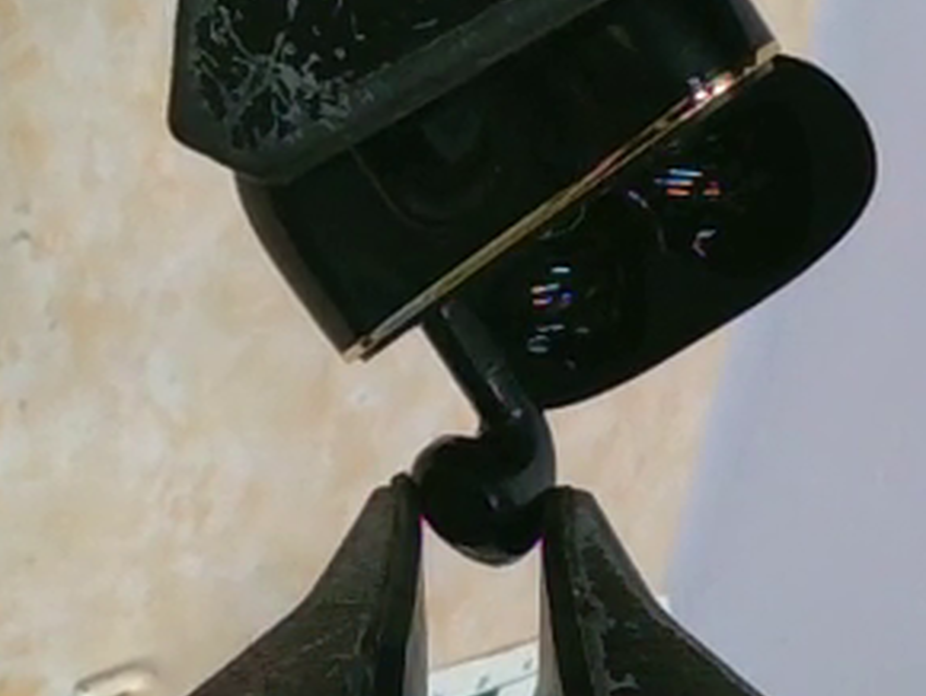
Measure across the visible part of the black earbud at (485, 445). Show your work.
True span ~ 2.2 cm
Endpoints: (476, 559), (494, 346)
Span in the image = sqrt((494 - 476)**2 + (559 - 346)**2) = 214 px
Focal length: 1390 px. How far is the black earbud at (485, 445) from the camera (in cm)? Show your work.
Depth = focal length * true span / span in the image = 1390 * 2.2 / 214 = 14.3 cm
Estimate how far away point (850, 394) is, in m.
0.72
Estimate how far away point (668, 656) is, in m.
0.09
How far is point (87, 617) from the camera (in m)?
0.40
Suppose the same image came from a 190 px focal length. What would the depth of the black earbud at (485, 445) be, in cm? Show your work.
Depth = focal length * true span / span in the image = 190 * 2.2 / 214 = 2.0 cm
